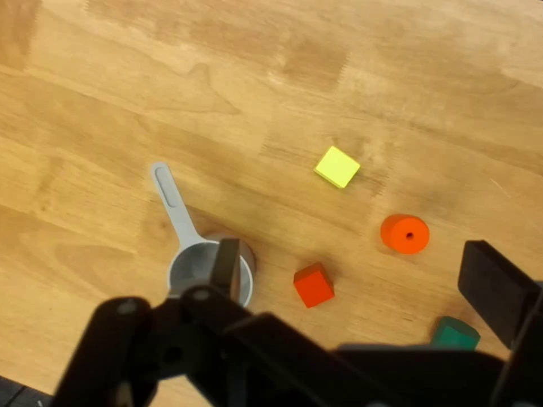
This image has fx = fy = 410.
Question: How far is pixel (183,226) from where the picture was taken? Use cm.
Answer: 40.0cm

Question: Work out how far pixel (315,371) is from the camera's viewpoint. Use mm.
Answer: 79mm

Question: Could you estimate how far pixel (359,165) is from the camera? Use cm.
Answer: 40.1cm

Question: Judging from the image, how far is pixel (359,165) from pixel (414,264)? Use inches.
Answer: 5.0in

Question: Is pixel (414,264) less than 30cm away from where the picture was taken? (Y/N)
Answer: N

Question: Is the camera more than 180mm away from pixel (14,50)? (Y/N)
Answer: Y

